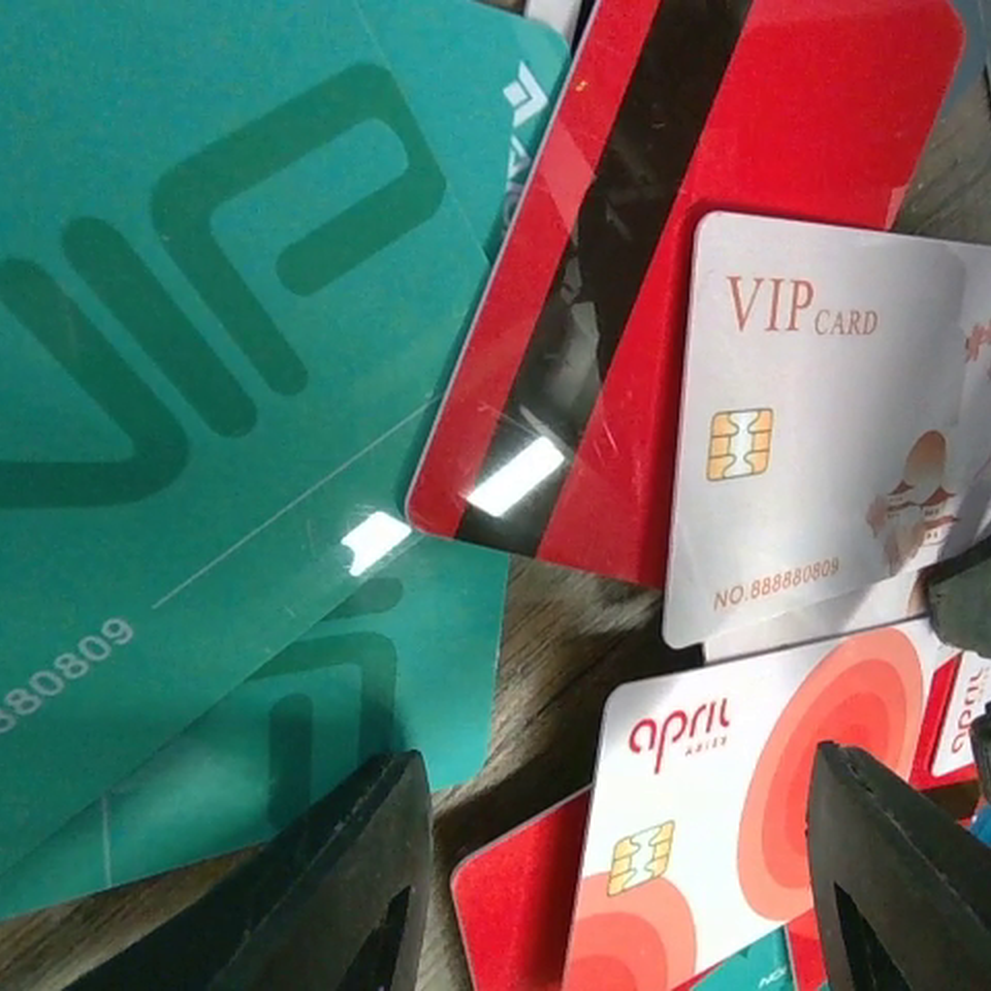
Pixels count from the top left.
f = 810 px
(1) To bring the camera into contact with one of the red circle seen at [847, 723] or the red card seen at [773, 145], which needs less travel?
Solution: the red card
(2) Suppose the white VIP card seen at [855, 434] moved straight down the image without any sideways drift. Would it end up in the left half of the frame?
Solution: no
